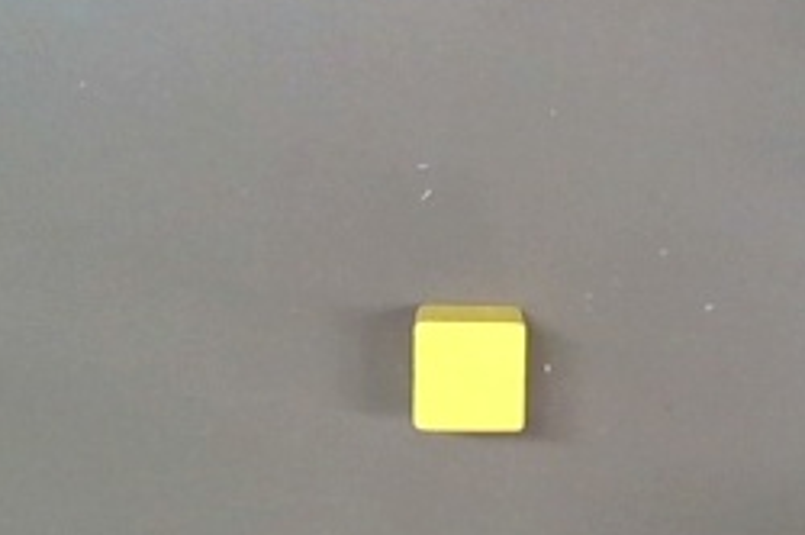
**Question:** Not the length, the width: how wide is the block?
[A] 50 mm
[B] 23 mm
**Answer:** [A]

